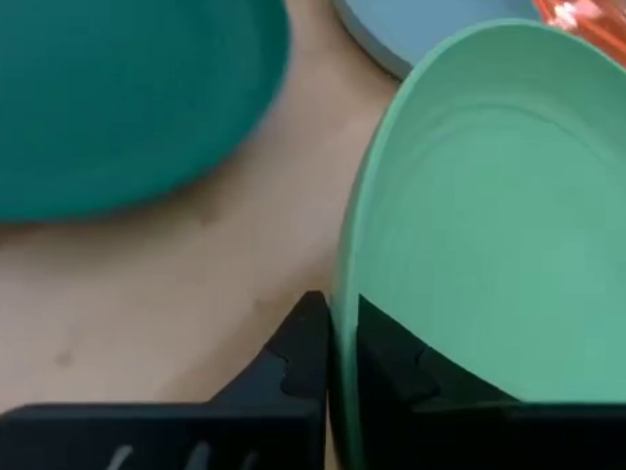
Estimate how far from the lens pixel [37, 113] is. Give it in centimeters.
It's about 20.0 cm away.
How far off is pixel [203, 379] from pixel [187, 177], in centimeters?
~9.1 cm
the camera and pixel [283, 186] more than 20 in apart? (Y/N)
N.
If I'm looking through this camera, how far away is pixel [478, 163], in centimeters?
15.8 cm or so.
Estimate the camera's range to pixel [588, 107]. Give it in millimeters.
Close to 178 mm.
